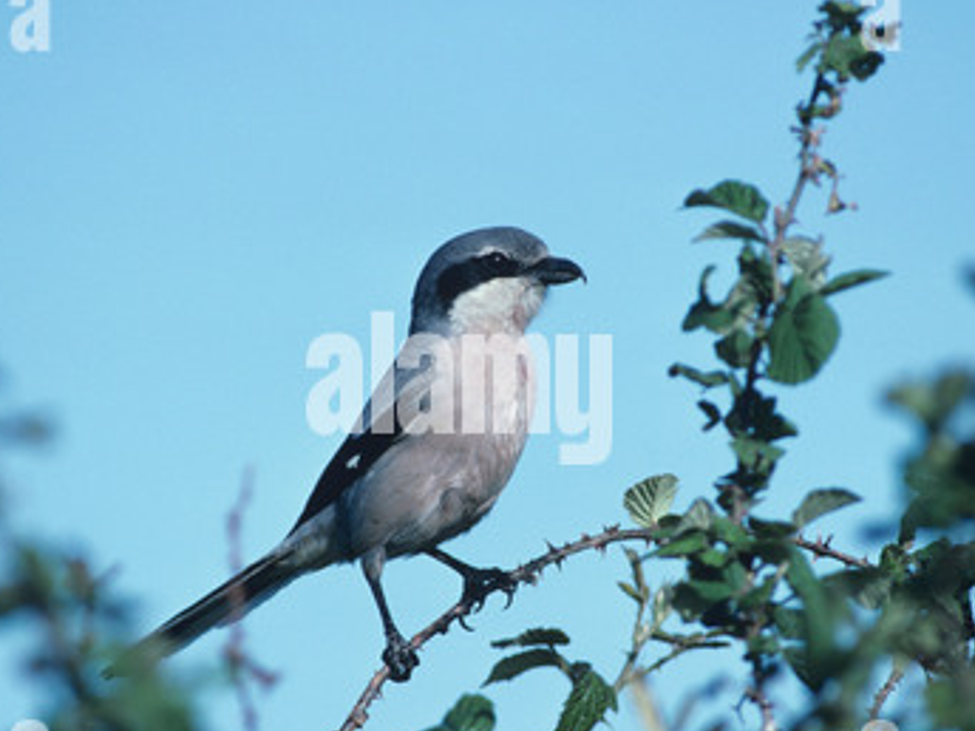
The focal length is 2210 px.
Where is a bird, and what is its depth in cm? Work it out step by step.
Position in the image: (415, 437)
Edges: (109, 670), (545, 245)
Size in the image = sqrt((545 - 109)^2 + (670 - 245)^2) = 609 px
Physical size ≈ 23.0 cm
Distance = focal length * physical size / size in the image = 2210 * 23.0 / 609 = 83.5 cm
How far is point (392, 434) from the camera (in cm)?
83.7
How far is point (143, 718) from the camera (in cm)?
40.4
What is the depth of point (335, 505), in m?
0.844
